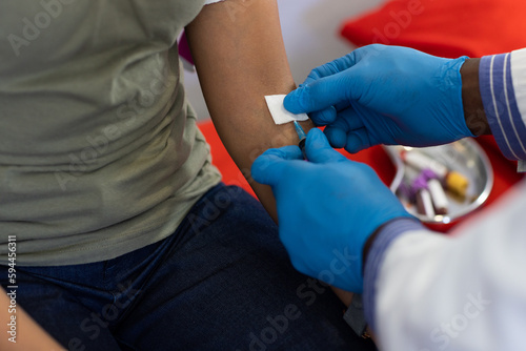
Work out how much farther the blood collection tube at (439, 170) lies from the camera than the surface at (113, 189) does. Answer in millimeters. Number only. 335
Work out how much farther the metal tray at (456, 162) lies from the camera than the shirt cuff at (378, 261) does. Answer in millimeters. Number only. 467
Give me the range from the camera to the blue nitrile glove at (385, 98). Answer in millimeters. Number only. 636
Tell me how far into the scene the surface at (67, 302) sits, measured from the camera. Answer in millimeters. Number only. 604
